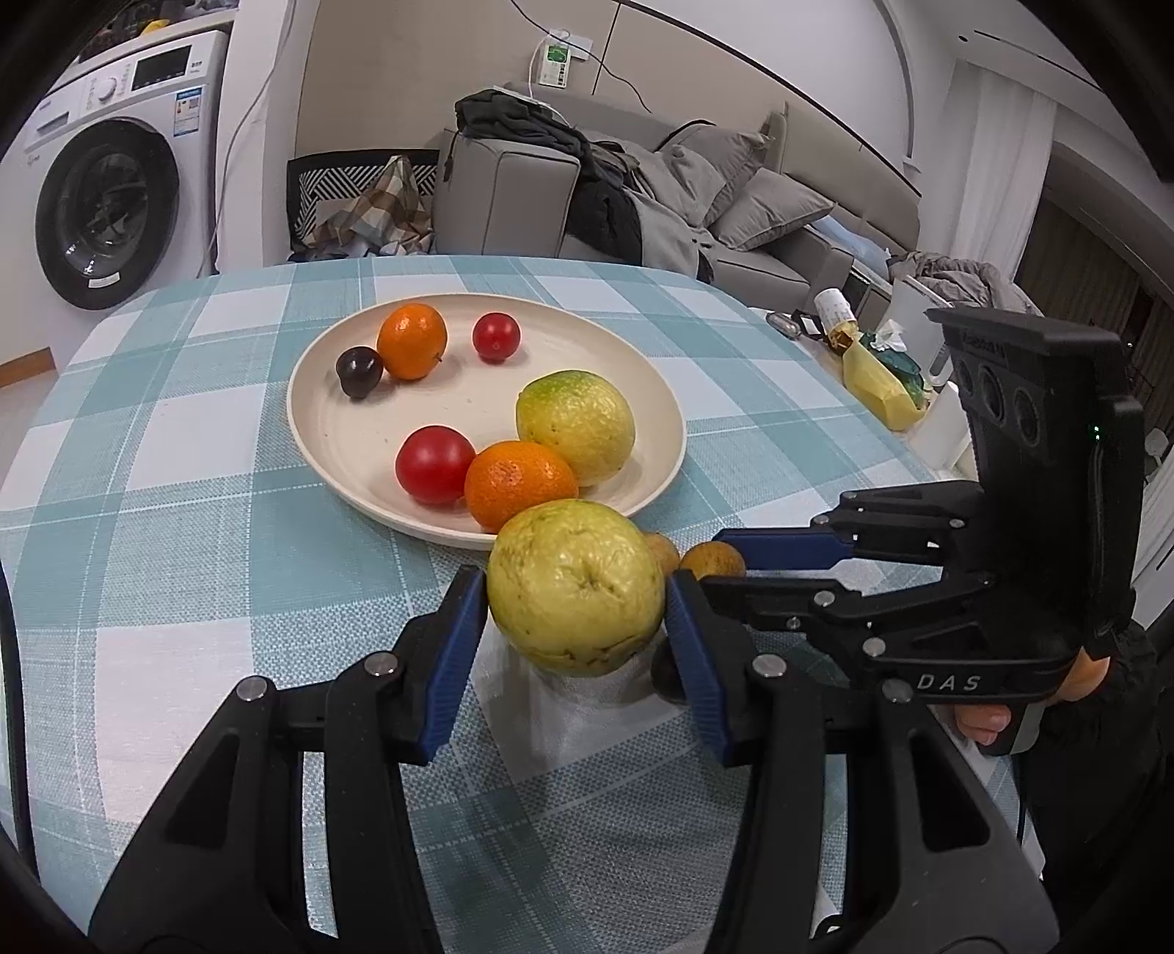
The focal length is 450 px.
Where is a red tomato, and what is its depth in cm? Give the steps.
Position in the image: (434, 459)
Endpoints: (420, 502), (445, 427)
Span in pixels = sqrt((445 - 420)**2 + (502 - 427)**2) = 79 px
Actual span ~ 3.0 cm
Distance = focal length * actual span / span in pixels = 450 * 3.0 / 79 = 17.1 cm
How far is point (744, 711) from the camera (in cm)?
6.9
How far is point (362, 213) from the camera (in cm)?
116.2
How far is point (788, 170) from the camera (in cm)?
161.6
